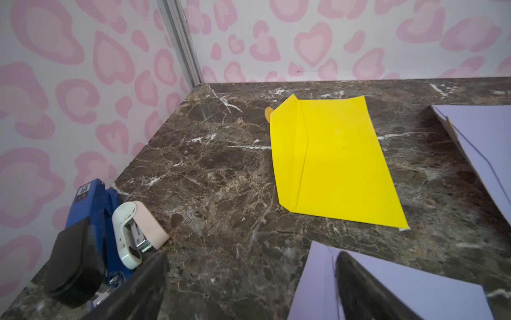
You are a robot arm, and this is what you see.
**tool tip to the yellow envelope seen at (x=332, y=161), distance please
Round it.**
The distance from the fingertips to the yellow envelope seen at (x=332, y=161) is 0.18 m.

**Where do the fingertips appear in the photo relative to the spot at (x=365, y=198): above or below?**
The fingertips appear below the spot at (x=365, y=198) in the photo.

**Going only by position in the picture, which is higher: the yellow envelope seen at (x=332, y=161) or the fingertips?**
In the picture, the yellow envelope seen at (x=332, y=161) appears higher than the fingertips.

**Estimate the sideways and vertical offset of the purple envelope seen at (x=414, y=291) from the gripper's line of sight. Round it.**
The sideways and vertical offset from the gripper's axis to the purple envelope seen at (x=414, y=291) is 0.13 m right and 0.06 m down.

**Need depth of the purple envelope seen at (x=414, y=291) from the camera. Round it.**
From the look of it, the purple envelope seen at (x=414, y=291) is 0.14 m from the camera.

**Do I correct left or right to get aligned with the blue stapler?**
To grasp the blue stapler, the jaws have to slide left.

